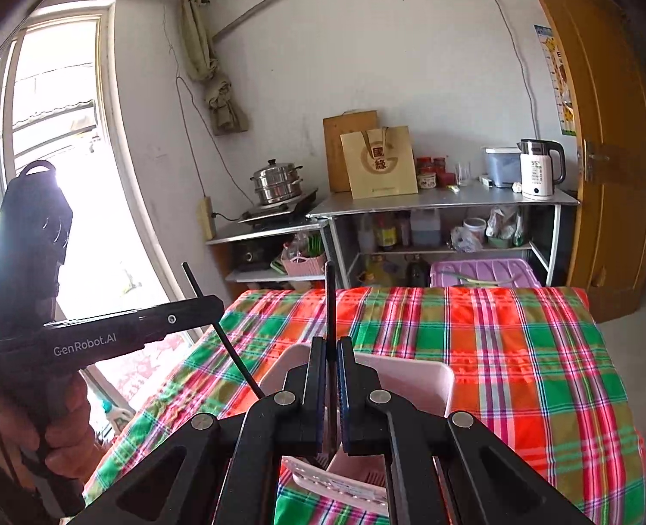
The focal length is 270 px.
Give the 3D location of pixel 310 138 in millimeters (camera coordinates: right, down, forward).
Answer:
(-77, -727, 1431)

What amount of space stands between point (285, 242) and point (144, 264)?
793mm

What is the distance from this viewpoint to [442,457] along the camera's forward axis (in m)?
0.05

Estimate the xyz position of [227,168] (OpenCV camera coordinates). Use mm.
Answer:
(-597, -594, 1524)

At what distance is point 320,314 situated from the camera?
0.50 metres

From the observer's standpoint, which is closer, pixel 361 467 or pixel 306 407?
pixel 306 407

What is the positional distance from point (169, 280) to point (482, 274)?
62.05 inches

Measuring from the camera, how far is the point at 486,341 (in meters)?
0.33

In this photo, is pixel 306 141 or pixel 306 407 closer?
pixel 306 407

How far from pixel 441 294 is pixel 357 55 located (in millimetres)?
1361

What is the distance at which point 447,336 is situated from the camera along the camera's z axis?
0.36 m

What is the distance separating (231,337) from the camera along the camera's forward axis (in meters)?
0.49

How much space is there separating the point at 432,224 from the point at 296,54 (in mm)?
1253

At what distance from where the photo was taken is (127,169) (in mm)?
981

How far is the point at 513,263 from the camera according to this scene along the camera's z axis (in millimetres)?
1091

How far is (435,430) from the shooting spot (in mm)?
61

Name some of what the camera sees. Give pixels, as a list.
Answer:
- window (59, 162)

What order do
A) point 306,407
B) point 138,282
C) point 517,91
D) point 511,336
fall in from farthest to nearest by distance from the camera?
point 138,282
point 517,91
point 511,336
point 306,407
